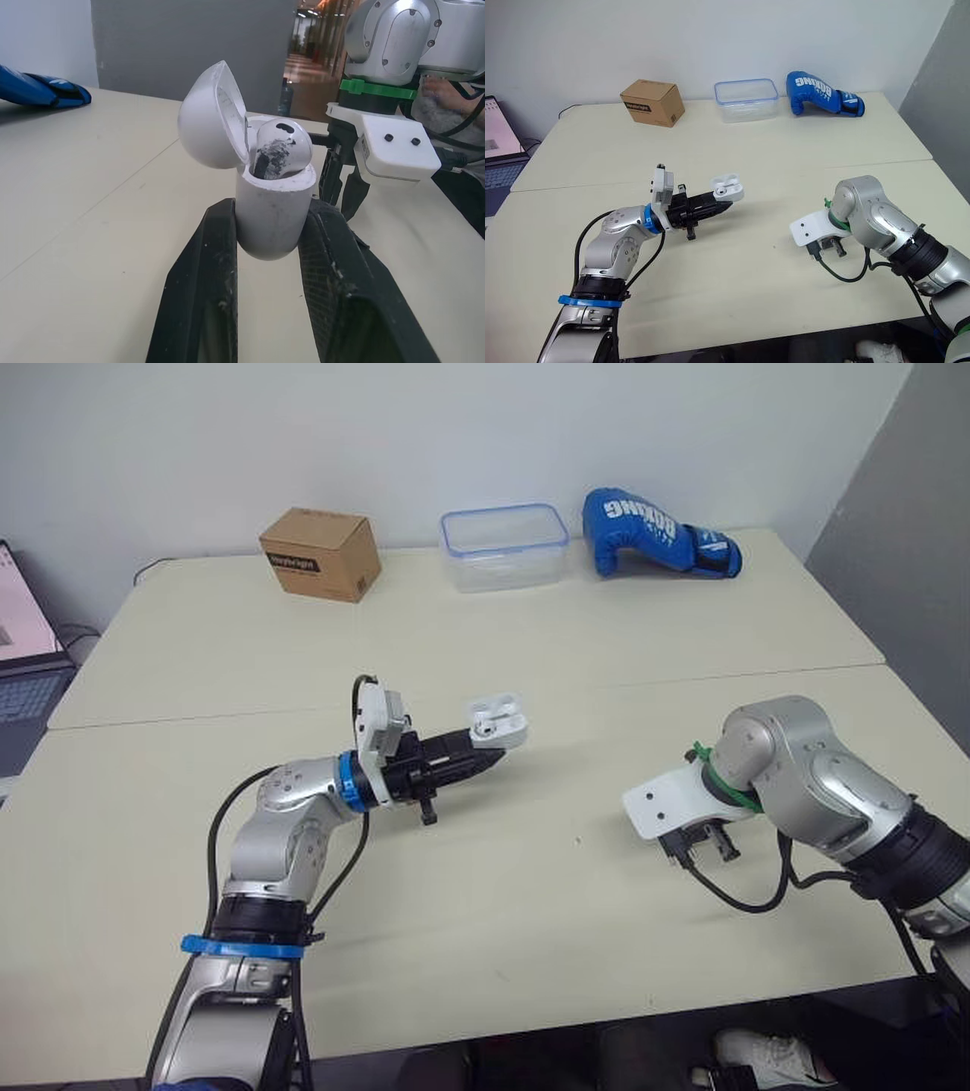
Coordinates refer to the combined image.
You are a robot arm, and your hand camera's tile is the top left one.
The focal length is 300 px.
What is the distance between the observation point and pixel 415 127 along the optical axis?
20.6 cm

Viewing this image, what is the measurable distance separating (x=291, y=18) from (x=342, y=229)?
29.60 inches

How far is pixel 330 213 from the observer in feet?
0.254

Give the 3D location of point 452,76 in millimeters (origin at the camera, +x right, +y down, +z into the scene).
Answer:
(168, -84, 237)

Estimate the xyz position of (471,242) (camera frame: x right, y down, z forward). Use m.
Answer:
(0.226, 0.060, 0.293)

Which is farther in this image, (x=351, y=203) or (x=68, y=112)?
(x=68, y=112)

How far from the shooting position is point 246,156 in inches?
2.88

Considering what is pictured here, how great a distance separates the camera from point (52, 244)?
226 mm

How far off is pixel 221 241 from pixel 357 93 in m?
0.219

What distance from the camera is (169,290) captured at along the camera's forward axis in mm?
62

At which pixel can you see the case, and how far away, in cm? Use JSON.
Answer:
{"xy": [274, 203], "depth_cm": 7.0}

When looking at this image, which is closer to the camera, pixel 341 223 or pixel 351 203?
pixel 341 223

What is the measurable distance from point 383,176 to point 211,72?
0.154 meters

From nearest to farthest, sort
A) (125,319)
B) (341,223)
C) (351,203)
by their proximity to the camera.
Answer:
(341,223) → (125,319) → (351,203)

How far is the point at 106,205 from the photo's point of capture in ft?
0.917

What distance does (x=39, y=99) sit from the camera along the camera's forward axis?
1.515ft

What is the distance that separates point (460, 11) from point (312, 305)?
254mm

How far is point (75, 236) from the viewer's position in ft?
0.780
